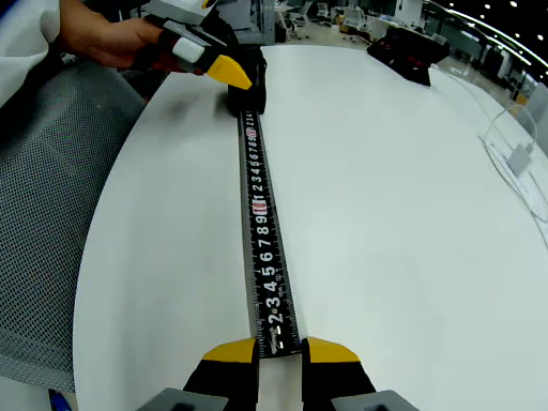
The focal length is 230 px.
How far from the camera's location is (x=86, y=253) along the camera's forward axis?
152 millimetres

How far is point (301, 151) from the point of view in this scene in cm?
21.5

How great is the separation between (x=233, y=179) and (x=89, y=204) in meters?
0.194

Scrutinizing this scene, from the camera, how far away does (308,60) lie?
389 millimetres

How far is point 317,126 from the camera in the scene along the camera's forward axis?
241mm

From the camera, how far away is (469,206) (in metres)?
0.180

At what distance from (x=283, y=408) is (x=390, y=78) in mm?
517

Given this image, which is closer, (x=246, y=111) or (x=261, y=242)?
(x=261, y=242)

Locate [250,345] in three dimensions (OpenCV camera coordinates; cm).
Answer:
(-1.1, 6.1, 8.5)

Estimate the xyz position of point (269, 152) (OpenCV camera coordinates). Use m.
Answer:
(-0.005, -0.051, 0.215)

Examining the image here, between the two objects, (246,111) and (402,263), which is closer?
(402,263)

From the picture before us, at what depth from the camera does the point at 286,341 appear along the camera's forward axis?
104 mm

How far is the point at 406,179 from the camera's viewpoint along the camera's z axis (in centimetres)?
19.7

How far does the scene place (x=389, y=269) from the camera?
0.145 metres

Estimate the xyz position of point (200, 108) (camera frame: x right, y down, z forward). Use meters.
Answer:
(-0.097, -0.131, 0.273)

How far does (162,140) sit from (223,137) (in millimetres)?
77

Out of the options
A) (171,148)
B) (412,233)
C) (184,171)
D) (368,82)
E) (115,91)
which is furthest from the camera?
(368,82)

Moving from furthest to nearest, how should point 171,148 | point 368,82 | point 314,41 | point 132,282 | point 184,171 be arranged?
point 314,41 → point 368,82 → point 171,148 → point 184,171 → point 132,282

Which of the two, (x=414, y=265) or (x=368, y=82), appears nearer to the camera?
(x=414, y=265)

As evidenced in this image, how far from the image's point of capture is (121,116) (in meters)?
0.288

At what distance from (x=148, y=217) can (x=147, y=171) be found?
2.39 inches

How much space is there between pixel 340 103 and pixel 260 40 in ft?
2.760

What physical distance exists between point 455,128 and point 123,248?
469 millimetres
